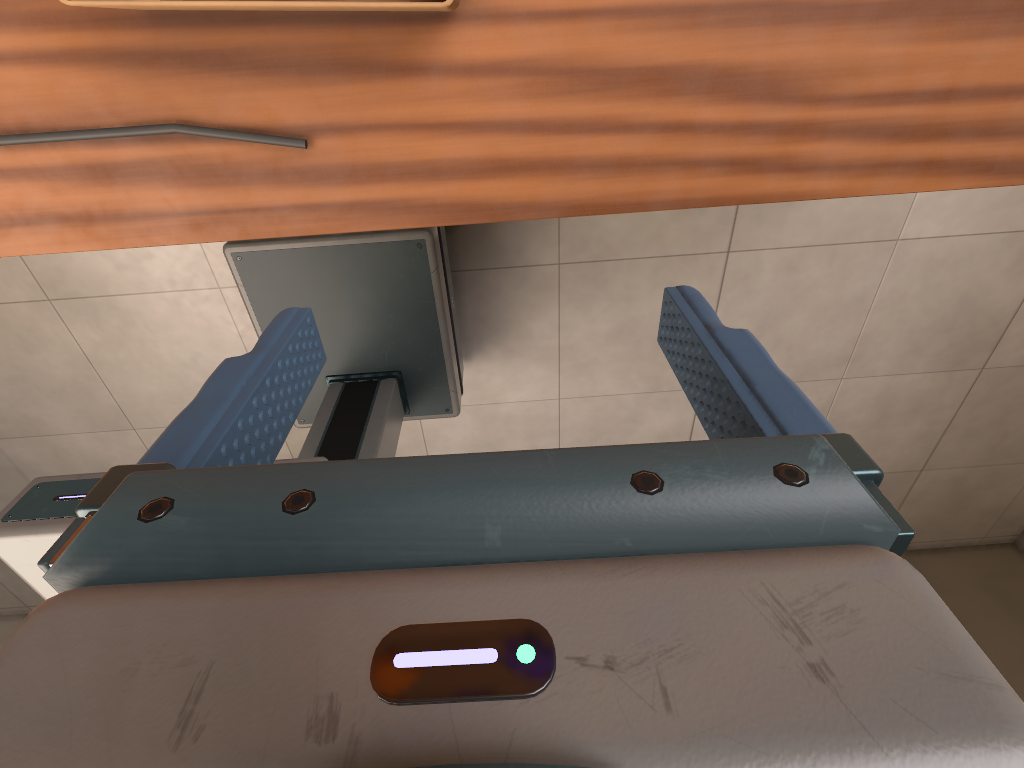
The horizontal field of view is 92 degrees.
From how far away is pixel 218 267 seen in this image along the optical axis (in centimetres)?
128.0

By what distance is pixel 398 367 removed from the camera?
1184 millimetres

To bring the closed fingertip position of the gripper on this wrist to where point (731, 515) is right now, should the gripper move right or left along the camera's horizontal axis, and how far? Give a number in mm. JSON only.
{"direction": "right", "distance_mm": 37}

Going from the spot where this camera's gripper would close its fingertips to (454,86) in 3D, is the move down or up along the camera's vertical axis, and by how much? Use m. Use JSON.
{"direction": "up", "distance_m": 0.241}

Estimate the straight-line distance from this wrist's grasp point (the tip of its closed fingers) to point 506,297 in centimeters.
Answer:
122.2

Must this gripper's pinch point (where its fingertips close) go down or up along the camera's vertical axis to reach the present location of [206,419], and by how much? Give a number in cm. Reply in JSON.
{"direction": "down", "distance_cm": 2.7}

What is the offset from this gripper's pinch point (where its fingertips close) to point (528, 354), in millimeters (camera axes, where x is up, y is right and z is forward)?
(68, 56, 1312)

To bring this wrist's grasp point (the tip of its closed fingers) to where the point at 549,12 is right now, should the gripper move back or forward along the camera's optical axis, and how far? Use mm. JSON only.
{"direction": "forward", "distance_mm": 246}

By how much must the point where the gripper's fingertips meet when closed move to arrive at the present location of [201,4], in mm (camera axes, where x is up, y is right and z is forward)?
(229, -196, 163)

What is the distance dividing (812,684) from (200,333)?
162.2cm

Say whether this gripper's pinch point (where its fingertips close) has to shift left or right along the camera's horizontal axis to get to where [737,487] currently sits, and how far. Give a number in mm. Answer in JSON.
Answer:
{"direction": "right", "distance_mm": 39}

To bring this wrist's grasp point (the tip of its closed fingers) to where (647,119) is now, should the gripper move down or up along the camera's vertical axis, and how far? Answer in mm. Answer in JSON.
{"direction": "up", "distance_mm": 224}

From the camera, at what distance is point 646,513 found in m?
0.067

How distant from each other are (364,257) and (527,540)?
3.431 ft

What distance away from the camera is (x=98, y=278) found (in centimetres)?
128.4

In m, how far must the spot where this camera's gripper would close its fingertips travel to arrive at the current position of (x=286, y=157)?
0.410

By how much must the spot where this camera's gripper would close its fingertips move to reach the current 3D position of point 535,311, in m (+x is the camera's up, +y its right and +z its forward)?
(0.184, 0.073, 1.231)

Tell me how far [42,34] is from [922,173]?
0.799m

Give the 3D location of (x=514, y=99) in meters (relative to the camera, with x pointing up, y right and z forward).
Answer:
(0.254, 0.002, 0.444)

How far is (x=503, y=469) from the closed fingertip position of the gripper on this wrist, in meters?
0.093
